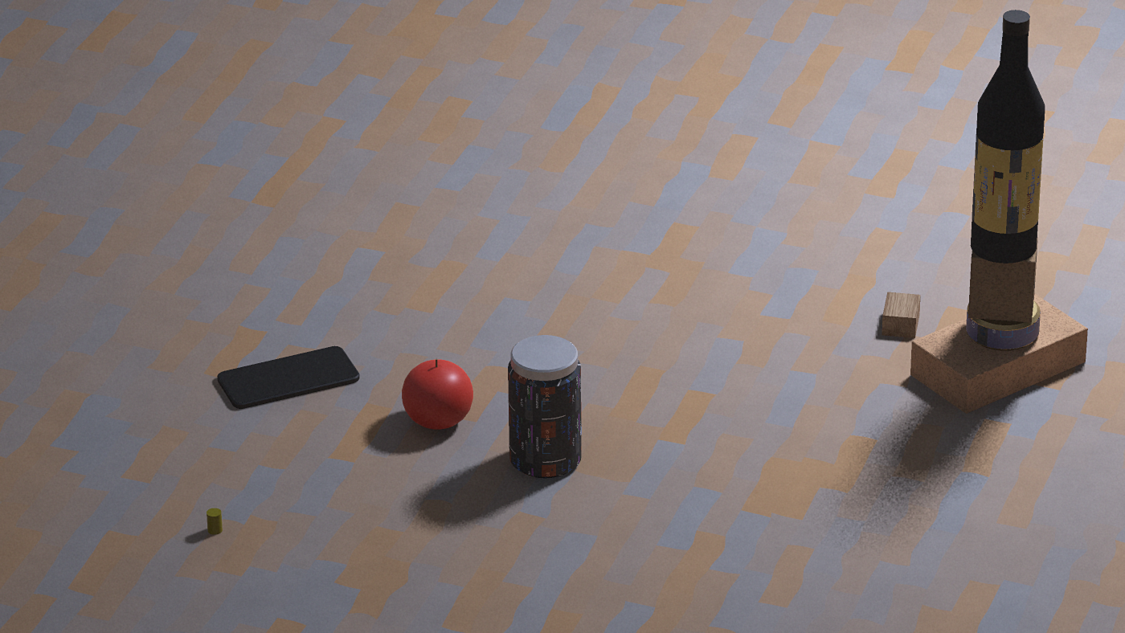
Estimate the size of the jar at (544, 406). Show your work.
True size ≈ 16.2 cm
Opposite edges: (543, 335), (545, 477)
Apparent size = sqrt((545 - 543)^2 + (477 - 335)^2) = 142 px
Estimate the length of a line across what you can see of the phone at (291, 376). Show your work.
True size ≈ 15.6 cm
Opposite edges: (224, 392), (351, 362)
Apparent size = sqrt((351 - 224)^2 + (392 - 362)^2) = 130 px
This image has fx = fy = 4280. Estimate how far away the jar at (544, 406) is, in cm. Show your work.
Distance from the camera = focal length * true size / apparent size = 4280 * 16.2 / 142 = 488.3 cm
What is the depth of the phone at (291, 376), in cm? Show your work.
Distance from the camera = focal length * true size / apparent size = 4280 * 15.6 / 130 = 513.6 cm
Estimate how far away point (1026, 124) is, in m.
4.80
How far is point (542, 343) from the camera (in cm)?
480.3
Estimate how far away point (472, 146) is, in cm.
545.8
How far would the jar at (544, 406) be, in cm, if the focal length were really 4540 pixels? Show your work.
Distance from the camera = focal length * true size / apparent size = 4540 * 16.2 / 142 = 517.9 cm
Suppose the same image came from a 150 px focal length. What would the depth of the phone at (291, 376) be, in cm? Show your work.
Distance from the camera = focal length * true size / apparent size = 150 * 15.6 / 130 = 18.0 cm
